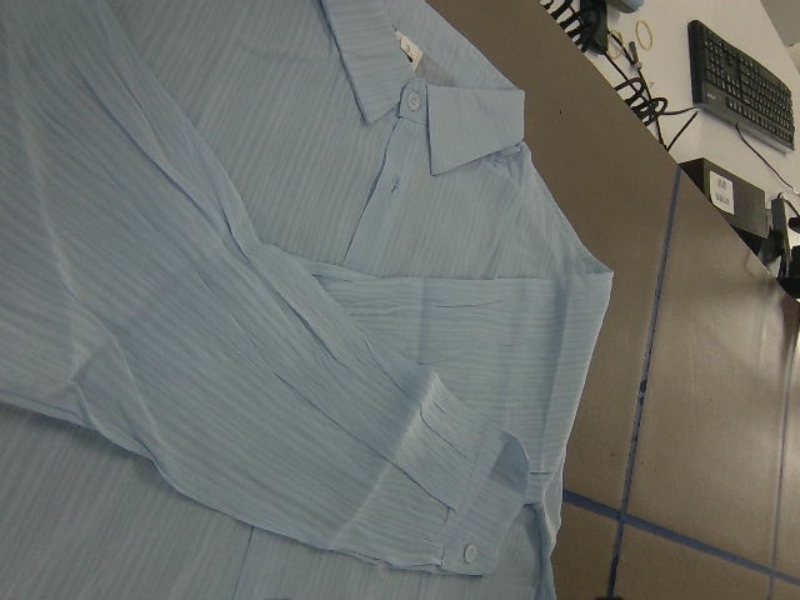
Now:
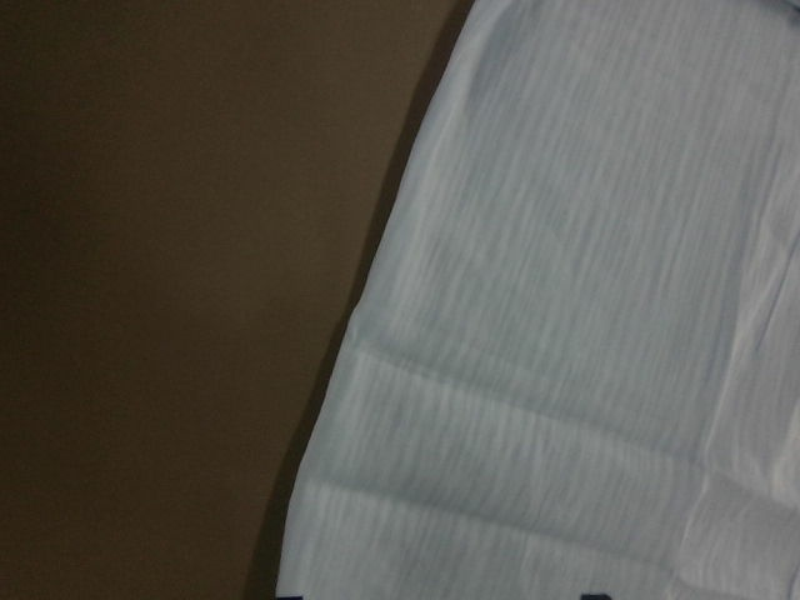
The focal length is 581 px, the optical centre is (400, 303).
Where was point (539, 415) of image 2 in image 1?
out of view
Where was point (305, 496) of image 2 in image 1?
out of view
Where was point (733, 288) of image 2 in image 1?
out of view
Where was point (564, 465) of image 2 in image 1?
out of view
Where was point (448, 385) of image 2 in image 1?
out of view
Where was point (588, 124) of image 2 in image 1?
out of view
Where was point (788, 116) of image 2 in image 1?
[12, 529]
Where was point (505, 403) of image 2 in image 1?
out of view
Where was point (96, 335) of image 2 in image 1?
out of view
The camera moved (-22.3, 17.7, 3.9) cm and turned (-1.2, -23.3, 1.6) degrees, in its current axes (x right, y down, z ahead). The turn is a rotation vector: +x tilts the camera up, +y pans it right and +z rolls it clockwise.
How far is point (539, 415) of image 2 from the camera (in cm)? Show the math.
Same point in image 1: out of view, so can't triangulate
Depth ≈ 21.2 cm
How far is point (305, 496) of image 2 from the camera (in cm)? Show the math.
Same point in image 1: out of view, so can't triangulate
Depth ≈ 18.7 cm
